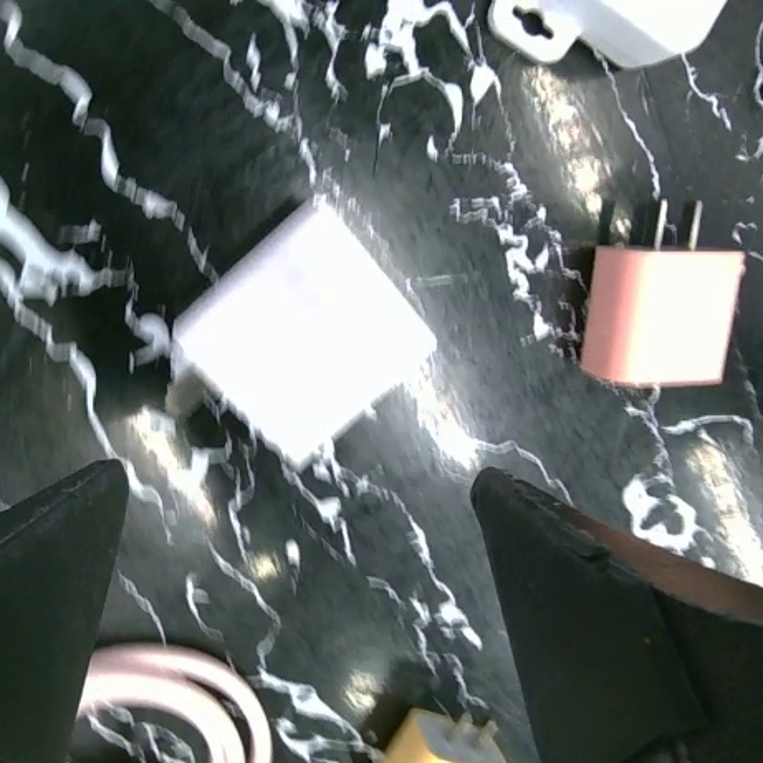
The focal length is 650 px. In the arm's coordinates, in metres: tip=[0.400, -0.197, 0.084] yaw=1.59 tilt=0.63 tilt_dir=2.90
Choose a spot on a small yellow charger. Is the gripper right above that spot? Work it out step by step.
Small yellow charger: at (436, 753)
Going straight down, the gripper lands at: (280, 435)
Error right in the picture ~ 0.061 m
Error up in the picture ~ -0.134 m
Picture right, in the arm's axes = (cos(yaw), sin(yaw)) = (cos(1.59), sin(1.59)) = (-0.019, 1.000)
Picture up, in the arm's axes = (-sin(yaw), cos(yaw)) = (-1.000, -0.019)
Move = error right * picture right + error up * picture up = 0.061 * (-0.019, 1.000) + (-0.134) * (-1.000, -0.019) = (0.133, 0.064) m
New position = tip + move = (0.400, -0.197) + (0.133, 0.064) = (0.533, -0.133) m
Length of the move = sqrt(0.133**2 + 0.064**2) = 0.148 m
Lined up (within 0.02 m)? 0.148 >= 0.02, so no
